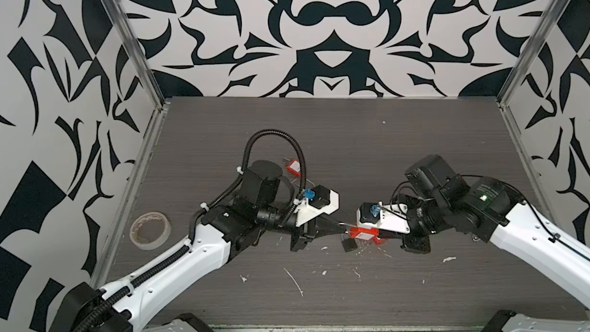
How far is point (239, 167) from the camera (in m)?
0.630
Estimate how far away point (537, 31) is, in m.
1.067
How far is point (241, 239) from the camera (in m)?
0.589
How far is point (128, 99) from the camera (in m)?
1.101
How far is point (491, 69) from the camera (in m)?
1.208
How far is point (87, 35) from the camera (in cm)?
90.9
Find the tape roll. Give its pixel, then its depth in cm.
(149, 231), 93.2 cm
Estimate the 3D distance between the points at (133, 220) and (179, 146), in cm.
32.3
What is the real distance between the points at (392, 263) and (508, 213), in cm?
44.5
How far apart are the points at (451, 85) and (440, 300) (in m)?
0.713
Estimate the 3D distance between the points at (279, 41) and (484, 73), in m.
0.688
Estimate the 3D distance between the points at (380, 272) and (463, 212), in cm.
41.8
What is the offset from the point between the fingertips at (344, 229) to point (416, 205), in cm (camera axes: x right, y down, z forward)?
12.5, -5.9, -6.7
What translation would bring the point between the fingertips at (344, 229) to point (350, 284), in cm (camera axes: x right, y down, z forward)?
2.6, 16.6, 14.0
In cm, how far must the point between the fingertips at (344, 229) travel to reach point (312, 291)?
22.7
